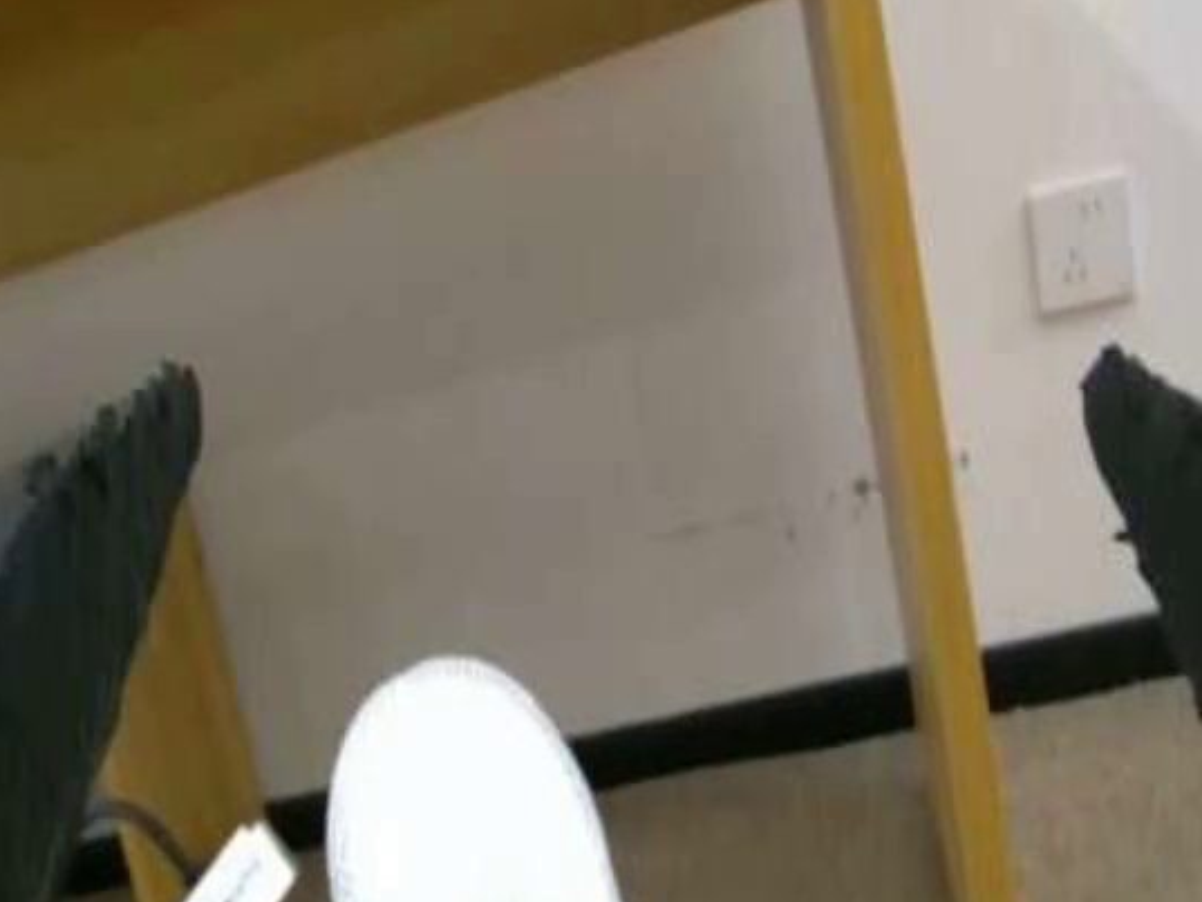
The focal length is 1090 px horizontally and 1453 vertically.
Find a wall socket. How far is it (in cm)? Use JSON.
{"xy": [1077, 213], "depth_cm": 101.8}
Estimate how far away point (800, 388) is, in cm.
109.1
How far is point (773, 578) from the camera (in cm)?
113.2
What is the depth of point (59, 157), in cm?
107.8
